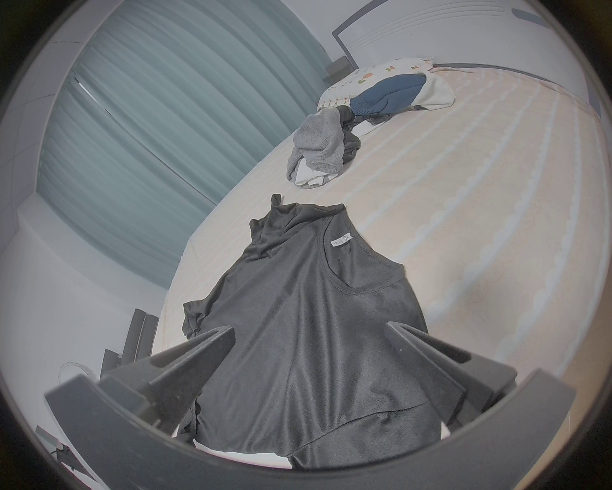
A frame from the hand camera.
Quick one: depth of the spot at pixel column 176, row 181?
roughly 1227mm
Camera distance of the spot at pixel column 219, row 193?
roughly 1431mm
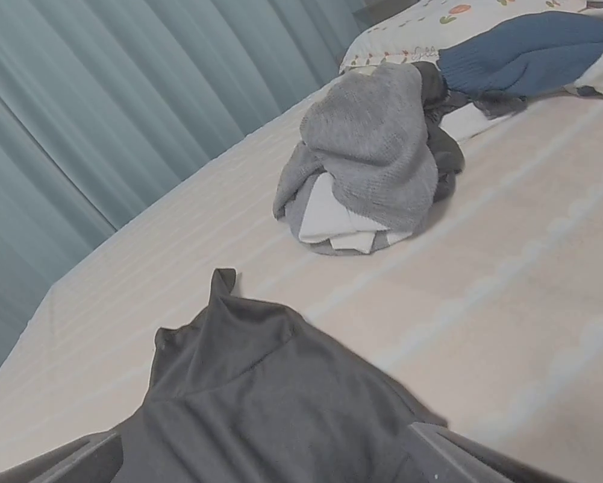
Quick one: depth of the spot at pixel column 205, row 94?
roughly 1254mm
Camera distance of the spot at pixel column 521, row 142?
roughly 308mm
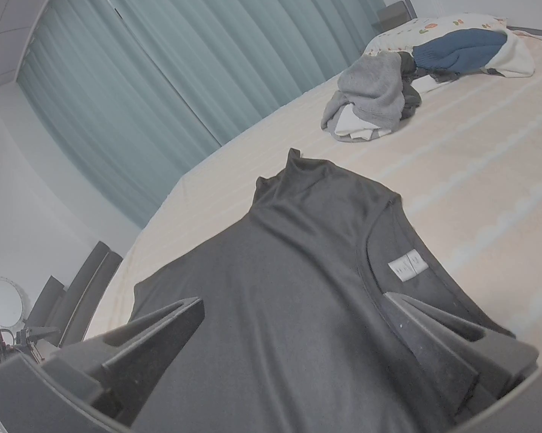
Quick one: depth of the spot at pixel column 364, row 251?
roughly 187mm
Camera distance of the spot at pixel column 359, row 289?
roughly 168mm
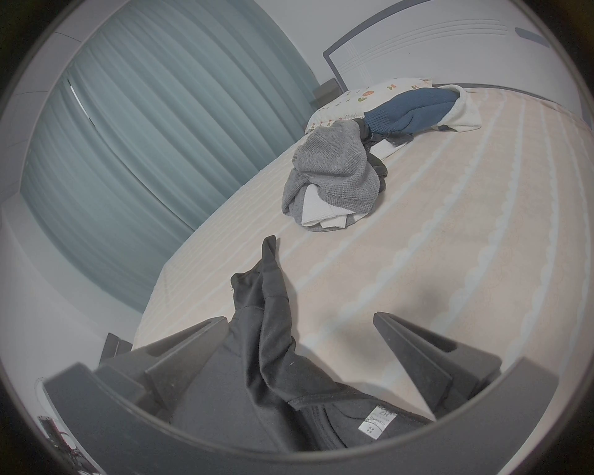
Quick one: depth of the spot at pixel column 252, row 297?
roughly 228mm
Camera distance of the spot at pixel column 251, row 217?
roughly 505mm
